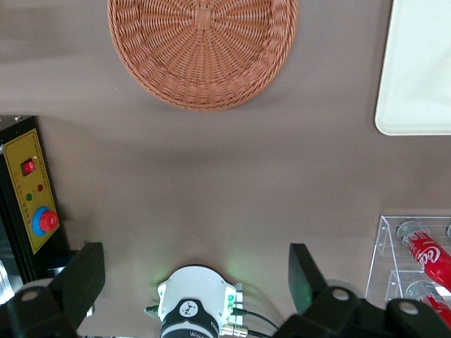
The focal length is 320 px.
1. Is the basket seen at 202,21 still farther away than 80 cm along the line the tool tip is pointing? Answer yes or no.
no
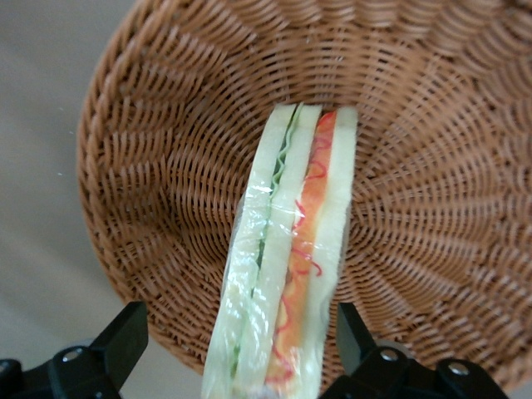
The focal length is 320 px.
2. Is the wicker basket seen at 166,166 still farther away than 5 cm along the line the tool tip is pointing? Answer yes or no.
yes
